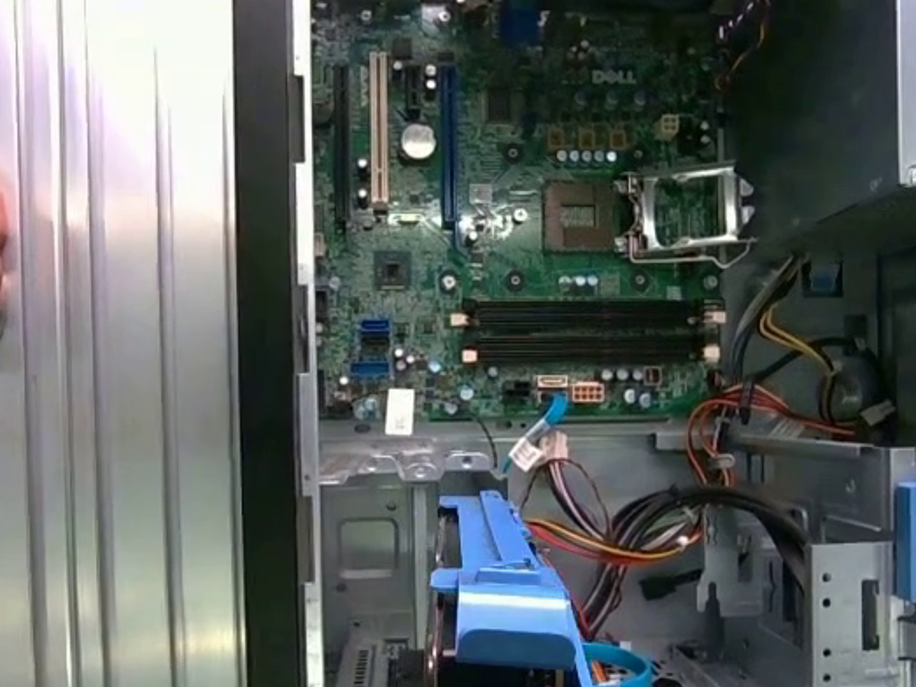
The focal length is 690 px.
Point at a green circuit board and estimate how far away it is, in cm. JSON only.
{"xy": [543, 123], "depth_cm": 40.8}
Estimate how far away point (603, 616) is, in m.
0.358
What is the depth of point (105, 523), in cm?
40.8
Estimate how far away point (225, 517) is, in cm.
41.3
